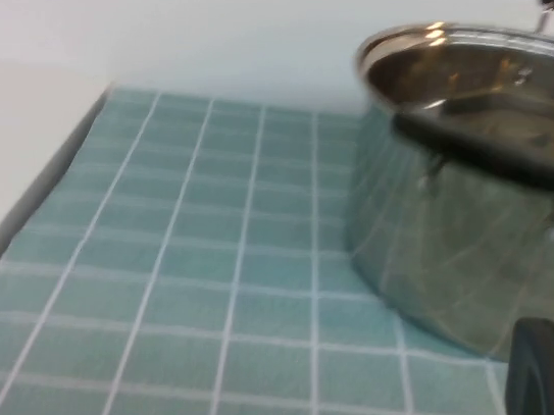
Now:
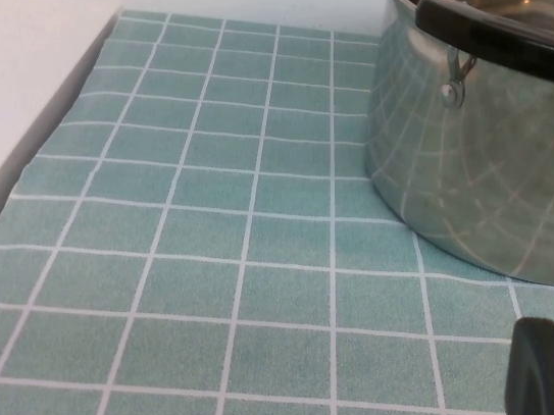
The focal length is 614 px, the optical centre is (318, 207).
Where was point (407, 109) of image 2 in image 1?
[388, 192]
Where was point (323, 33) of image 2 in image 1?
[305, 114]
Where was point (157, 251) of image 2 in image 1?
[142, 322]
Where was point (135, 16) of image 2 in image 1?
[126, 93]
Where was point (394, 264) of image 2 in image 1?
[374, 341]
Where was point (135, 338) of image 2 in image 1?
[117, 412]
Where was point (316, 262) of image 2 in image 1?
[299, 338]
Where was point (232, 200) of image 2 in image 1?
[216, 273]
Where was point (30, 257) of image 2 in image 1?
[15, 327]
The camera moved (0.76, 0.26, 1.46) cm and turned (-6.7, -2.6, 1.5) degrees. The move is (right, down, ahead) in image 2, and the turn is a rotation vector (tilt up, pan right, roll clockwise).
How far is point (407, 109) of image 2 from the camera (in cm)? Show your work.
Same point in image 1: (388, 192)
Lens distortion: small
With the camera's turn undone = (388, 192) rotated by (6.7, 2.6, -1.5) degrees = (416, 117)
Disparity in x = 416 - 407 = 9 px, too small to triangulate
Depth by eye: about 34.0 cm
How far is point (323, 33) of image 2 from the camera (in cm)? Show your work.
Same point in image 1: (305, 114)
Lens distortion: small
With the camera's turn undone = (305, 114) rotated by (6.7, 2.6, -1.5) degrees = (329, 39)
Disparity in x = 329 - 323 = 6 px, too small to triangulate
Depth by eye: about 59.4 cm
